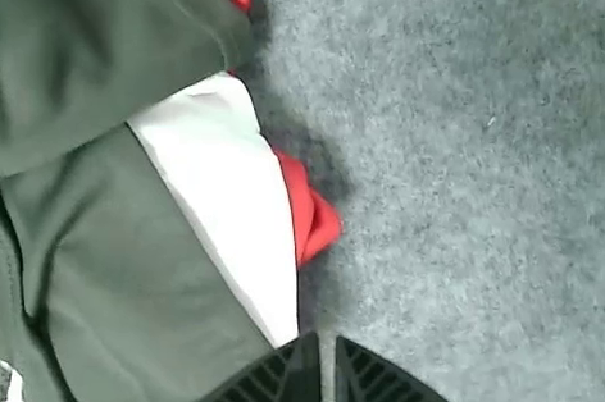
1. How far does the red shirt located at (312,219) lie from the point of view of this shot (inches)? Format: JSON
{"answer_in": 7.2}
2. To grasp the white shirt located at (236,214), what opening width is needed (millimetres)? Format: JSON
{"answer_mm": 30}
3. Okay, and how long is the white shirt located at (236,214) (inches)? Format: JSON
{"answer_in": 2.7}
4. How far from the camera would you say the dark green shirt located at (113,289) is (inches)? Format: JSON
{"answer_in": 6.8}
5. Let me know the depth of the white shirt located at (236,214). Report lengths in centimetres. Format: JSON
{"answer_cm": 17.2}
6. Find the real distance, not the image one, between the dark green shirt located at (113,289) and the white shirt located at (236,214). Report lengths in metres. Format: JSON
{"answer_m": 0.043}
